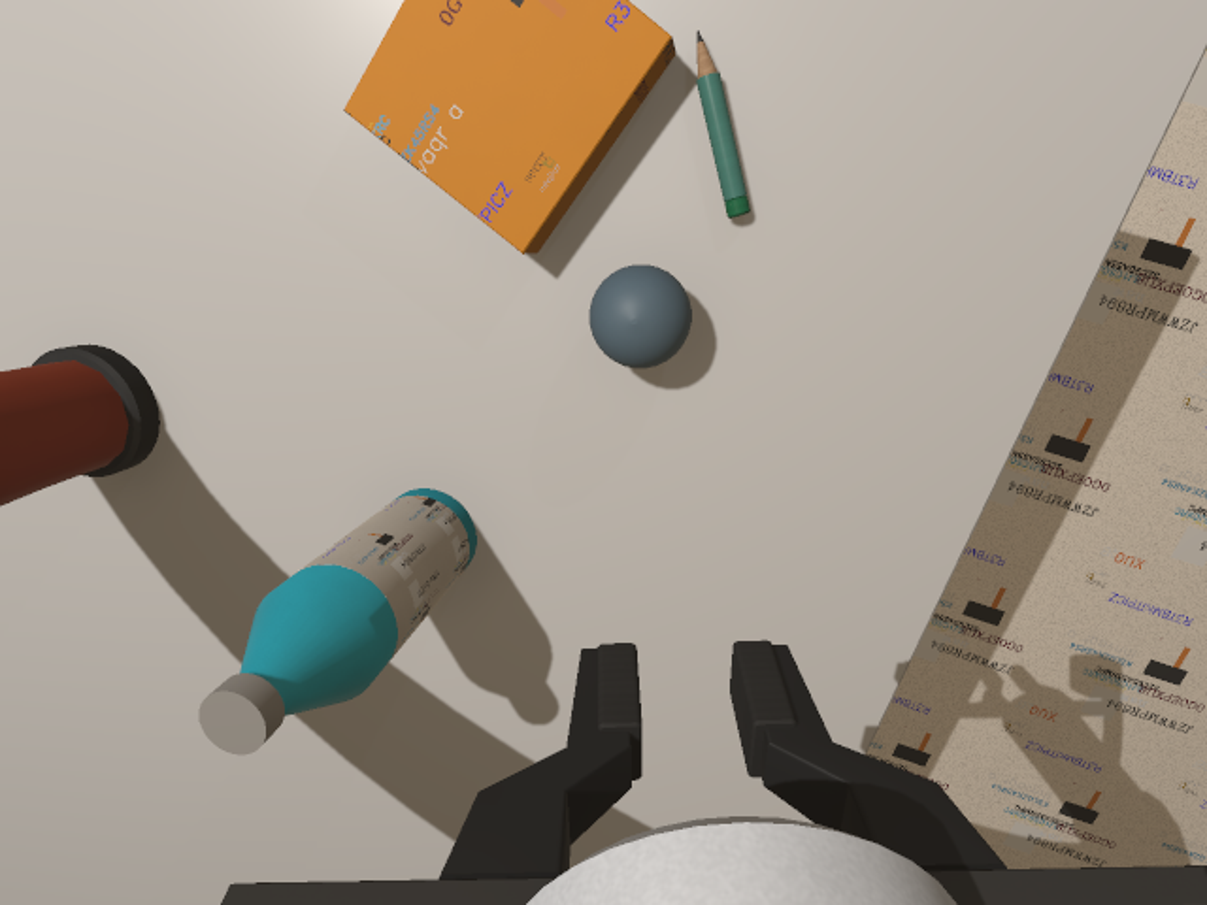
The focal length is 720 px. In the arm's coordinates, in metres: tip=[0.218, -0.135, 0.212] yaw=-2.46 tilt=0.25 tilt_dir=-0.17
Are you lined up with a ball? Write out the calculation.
Ball: pixel (640, 315)
Spot straight below the gripper: (711, 391)
Offset right in the image ≈ -0.037 m
Offset up in the image ≈ 0.049 m
Image right, in the arm's axes = (cos(yaw), sin(yaw)) = (cos(-2.46), sin(-2.46)) = (-0.777, -0.630)
Image up, in the arm's axes = (-sin(yaw), cos(yaw)) = (0.630, -0.777)
Move = offset right * image right + offset up * image up = -0.037 * (-0.777, -0.630) + 0.049 * (0.630, -0.777) = (0.060, -0.015) m
Goal = tip + move = (0.218, -0.135) + (0.060, -0.015) = (0.278, -0.150) m
Distance to move = sqrt(0.060^2 + (-0.015)^2) = 0.062 m
Lined up (within 0.02 m)? 0.062 >= 0.02, so no
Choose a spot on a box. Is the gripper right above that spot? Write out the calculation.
Box: pixel (510, 100)
Spot straight below the gripper: (711, 391)
Offset right in the image ≈ -0.108 m
Offset up in the image ≈ 0.159 m
Image right, in the arm's axes = (cos(yaw), sin(yaw)) = (cos(-2.46), sin(-2.46)) = (-0.777, -0.630)
Image up, in the arm's axes = (-sin(yaw), cos(yaw)) = (0.630, -0.777)
Move = offset right * image right + offset up * image up = -0.108 * (-0.777, -0.630) + 0.159 * (0.630, -0.777) = (0.184, -0.056) m
Goal = tip + move = (0.218, -0.135) + (0.184, -0.056) = (0.402, -0.191) m
Distance to move = sqrt(0.184^2 + (-0.056)^2) = 0.192 m
Lined up (within 0.02 m)? 0.192 >= 0.02, so no
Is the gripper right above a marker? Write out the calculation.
Marker: pixel (721, 134)
Spot straight below the gripper: (711, 391)
Offset right in the image ≈ 0.001 m
Offset up in the image ≈ 0.141 m
Image right, in the arm's axes = (cos(yaw), sin(yaw)) = (cos(-2.46), sin(-2.46)) = (-0.777, -0.630)
Image up, in the arm's axes = (-sin(yaw), cos(yaw)) = (0.630, -0.777)
Move = offset right * image right + offset up * image up = 0.001 * (-0.777, -0.630) + 0.141 * (0.630, -0.777) = (0.088, -0.110) m
Goal = tip + move = (0.218, -0.135) + (0.088, -0.110) = (0.306, -0.245) m
Distance to move = sqrt(0.088^2 + (-0.110)^2) = 0.141 m
Lined up (within 0.02 m)? 0.141 >= 0.02, so no
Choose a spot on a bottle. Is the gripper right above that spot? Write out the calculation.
Bottle: pixel (342, 617)
Spot straight below the gripper: (711, 391)
Offset right in the image ≈ -0.167 m
Offset up in the image ≈ -0.081 m
Image right, in the arm's axes = (cos(yaw), sin(yaw)) = (cos(-2.46), sin(-2.46)) = (-0.777, -0.630)
Image up, in the arm's axes = (-sin(yaw), cos(yaw)) = (0.630, -0.777)
Move = offset right * image right + offset up * image up = -0.167 * (-0.777, -0.630) + (-0.081) * (0.630, -0.777) = (0.079, 0.168) m
Goal = tip + move = (0.218, -0.135) + (0.079, 0.168) = (0.297, 0.033) m
Distance to move = sqrt(0.079^2 + 0.168^2) = 0.186 m
Lined up (within 0.02 m)? 0.186 >= 0.02, so no
